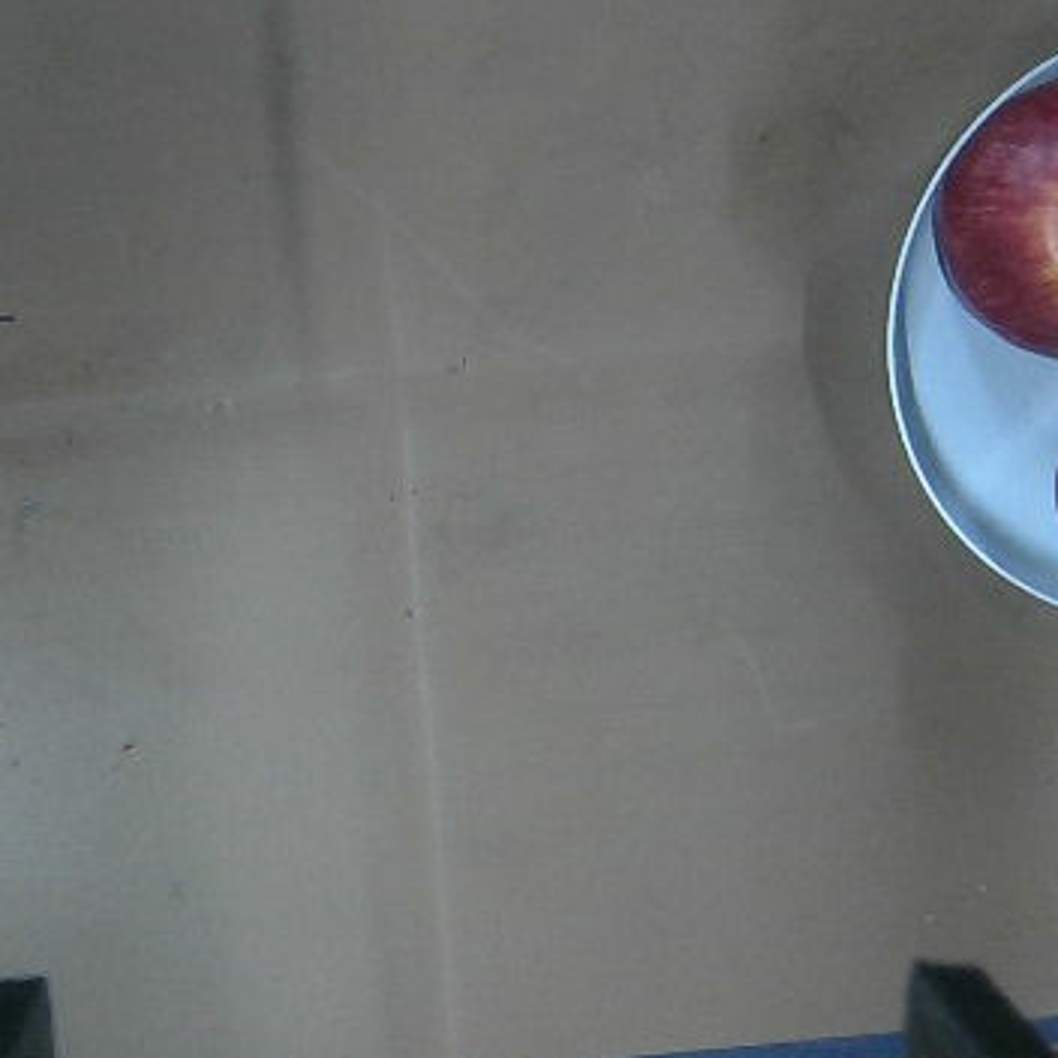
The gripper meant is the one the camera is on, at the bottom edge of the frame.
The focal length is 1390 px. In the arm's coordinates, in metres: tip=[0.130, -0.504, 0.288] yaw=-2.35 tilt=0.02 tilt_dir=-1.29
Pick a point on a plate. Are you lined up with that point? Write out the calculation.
Plate: at (984, 410)
Spot straight below the gripper: (400, 616)
Gap right in the image ≈ 0.183 m
Gap up in the image ≈ 0.064 m
Image right, in the arm's axes = (cos(yaw), sin(yaw)) = (cos(-2.35), sin(-2.35)) = (-0.703, -0.711)
Image up, in the arm's axes = (-sin(yaw), cos(yaw)) = (0.711, -0.703)
Move = gap right · image right + gap up · image up = 0.183 · (-0.703, -0.711) + 0.064 · (0.711, -0.703) = (-0.083, -0.175) m
Goal = tip + move = (0.130, -0.504) + (-0.083, -0.175) = (0.047, -0.679) m
Length of the move = √((-0.083)² + (-0.175)²) = 0.194 m
Lined up (within 0.02 m)? 0.194 ≥ 0.02, so no
